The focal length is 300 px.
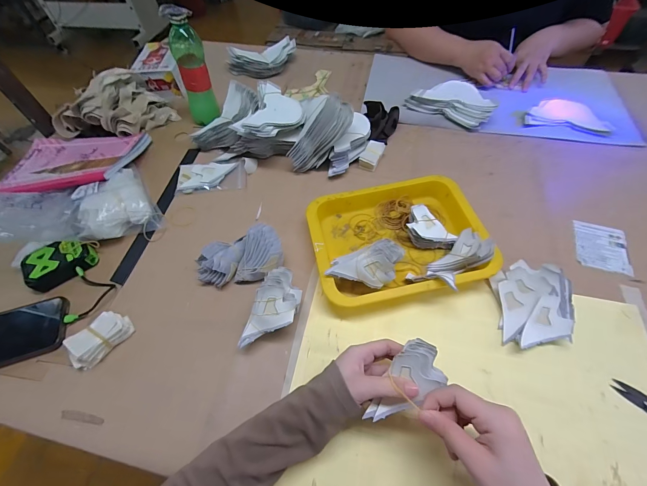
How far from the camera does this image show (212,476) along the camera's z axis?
279 mm

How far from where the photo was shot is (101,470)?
0.89m

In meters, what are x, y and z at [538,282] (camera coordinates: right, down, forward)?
(0.282, 0.052, 0.390)

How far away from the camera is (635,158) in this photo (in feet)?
1.88

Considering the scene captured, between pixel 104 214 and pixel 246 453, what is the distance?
1.330 ft

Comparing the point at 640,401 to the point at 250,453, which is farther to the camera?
the point at 640,401

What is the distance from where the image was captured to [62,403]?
14.36 inches

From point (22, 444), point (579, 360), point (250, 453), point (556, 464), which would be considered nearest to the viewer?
point (250, 453)

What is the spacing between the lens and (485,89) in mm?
700

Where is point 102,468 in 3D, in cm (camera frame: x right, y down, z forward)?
(-66.7, 68.1, 89.7)

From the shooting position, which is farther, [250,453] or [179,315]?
[179,315]

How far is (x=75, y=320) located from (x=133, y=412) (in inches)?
6.36

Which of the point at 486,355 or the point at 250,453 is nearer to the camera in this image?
the point at 250,453

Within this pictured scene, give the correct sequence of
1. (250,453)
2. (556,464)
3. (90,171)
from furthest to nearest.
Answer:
(90,171), (556,464), (250,453)

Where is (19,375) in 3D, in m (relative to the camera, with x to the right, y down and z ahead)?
(-0.390, 0.170, 0.381)

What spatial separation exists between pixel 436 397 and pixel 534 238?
34.7cm

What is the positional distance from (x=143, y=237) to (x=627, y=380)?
2.324 ft

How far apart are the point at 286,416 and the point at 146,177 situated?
19.39 inches

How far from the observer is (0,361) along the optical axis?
390mm

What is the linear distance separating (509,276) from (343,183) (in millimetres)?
310

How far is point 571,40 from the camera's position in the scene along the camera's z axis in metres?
0.70

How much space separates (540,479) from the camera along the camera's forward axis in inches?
9.35

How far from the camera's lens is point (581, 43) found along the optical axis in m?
0.72
